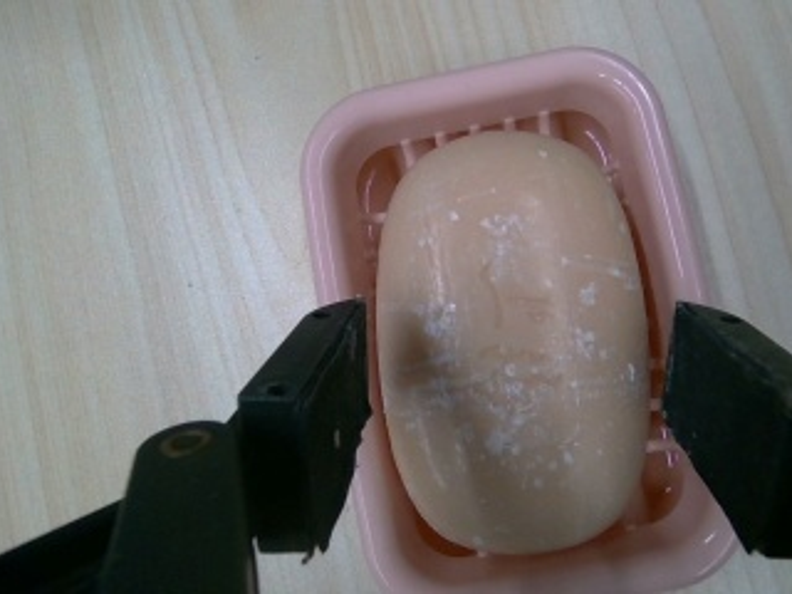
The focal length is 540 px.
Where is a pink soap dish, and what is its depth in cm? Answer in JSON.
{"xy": [572, 95], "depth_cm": 12.1}
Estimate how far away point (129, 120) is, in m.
0.162
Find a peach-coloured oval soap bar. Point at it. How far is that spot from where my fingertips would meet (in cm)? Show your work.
Where the fingertips would meet: pixel (506, 338), depth ≈ 11.2 cm
Peach-coloured oval soap bar: pixel (513, 320), depth ≈ 10.3 cm
Forward = object depth - fingertip depth = 10.3 - 11.2 = -0.9 cm
Right of the fingertips ≈ 0.1 cm
Down from the fingertips ≈ -0.4 cm
Straight-line distance = √(forward² + right² + down²) = √((-0.9)² + 0.1² + (-0.4)²) = 1.0 cm
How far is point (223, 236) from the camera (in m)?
0.157
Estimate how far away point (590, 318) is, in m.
0.103
